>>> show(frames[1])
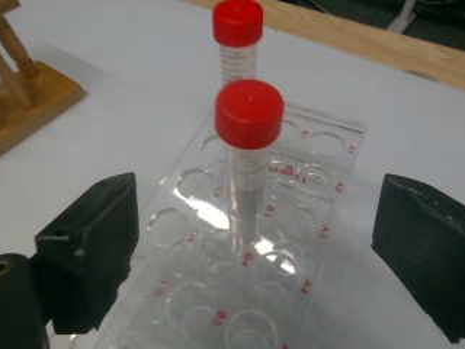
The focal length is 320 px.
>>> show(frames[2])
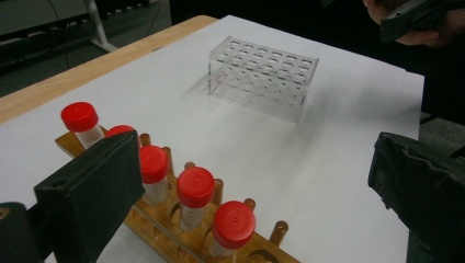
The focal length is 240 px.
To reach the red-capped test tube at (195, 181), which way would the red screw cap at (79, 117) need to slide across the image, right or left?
right

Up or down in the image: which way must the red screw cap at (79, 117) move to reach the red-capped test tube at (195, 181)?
down

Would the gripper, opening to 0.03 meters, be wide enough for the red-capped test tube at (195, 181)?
Yes

